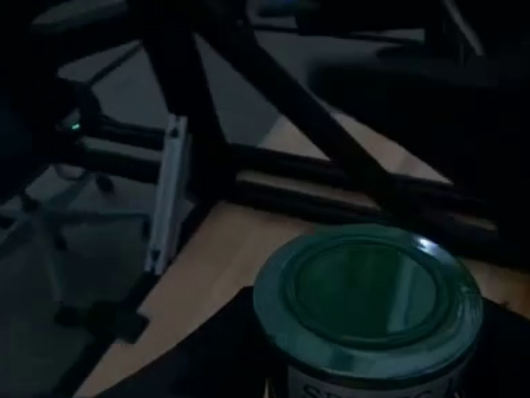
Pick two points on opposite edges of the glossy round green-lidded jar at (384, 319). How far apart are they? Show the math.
True size ≈ 4.0 cm
Opposite edges: (282, 354), (478, 287)
Apparent size = √((478 − 282)² + (354 − 287)²) = 207 px
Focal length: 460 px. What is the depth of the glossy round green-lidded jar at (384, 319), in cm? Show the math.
Distance from the camera = focal length × true size ÷ apparent size = 460 × 4.0 ÷ 207 = 8.9 cm
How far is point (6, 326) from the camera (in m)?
1.387
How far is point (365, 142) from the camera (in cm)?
55.4
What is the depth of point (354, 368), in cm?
7.4
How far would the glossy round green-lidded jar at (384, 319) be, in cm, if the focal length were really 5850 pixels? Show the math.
Distance from the camera = focal length × true size ÷ apparent size = 5850 × 4.0 ÷ 207 = 113.0 cm
